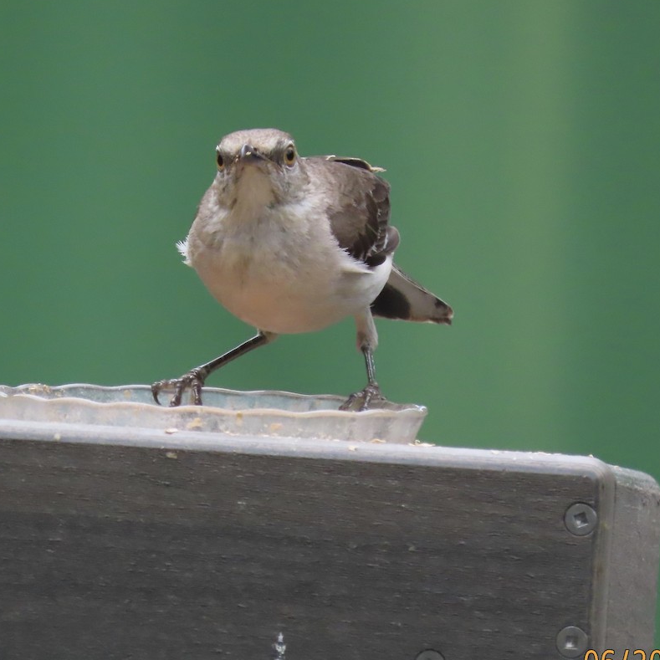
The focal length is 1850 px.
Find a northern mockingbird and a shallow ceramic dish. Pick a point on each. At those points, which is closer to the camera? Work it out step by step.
Northern mockingbird: pixel (299, 250), depth: about 65.1 cm
Shallow ceramic dish: pixel (209, 411), depth: about 53.1 cm
Depths: 53.1 < 65.1
Closer to the camera: shallow ceramic dish
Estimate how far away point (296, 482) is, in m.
0.493
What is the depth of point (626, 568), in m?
0.495
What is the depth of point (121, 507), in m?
0.494
